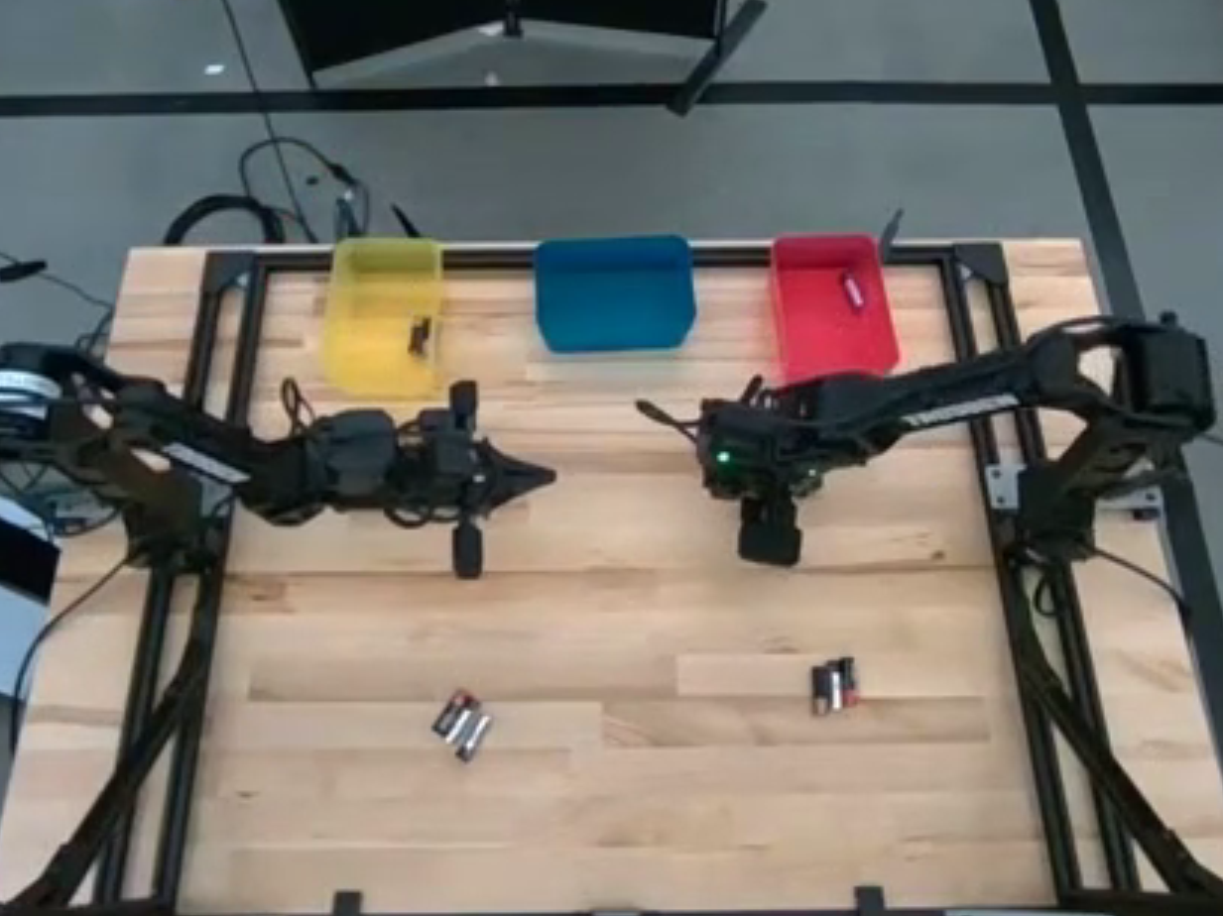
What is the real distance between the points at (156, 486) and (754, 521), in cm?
57.5
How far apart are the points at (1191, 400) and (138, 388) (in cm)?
77.3
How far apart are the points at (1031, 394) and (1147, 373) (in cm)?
8.3
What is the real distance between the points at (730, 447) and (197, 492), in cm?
52.3
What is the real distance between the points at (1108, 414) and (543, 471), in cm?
49.0
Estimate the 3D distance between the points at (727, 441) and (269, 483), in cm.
41.1
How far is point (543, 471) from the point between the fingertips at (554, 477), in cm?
1.5
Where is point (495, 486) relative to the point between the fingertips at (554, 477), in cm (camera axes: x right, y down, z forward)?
-5.5, 0.5, -3.6
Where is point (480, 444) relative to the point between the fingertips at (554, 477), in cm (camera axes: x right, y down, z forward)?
-7.2, -3.3, -1.3
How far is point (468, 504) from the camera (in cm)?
88.5
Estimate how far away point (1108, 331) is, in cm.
71.0
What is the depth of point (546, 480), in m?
0.923
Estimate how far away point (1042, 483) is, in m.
0.911
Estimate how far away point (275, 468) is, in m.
0.844
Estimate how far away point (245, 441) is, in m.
0.818
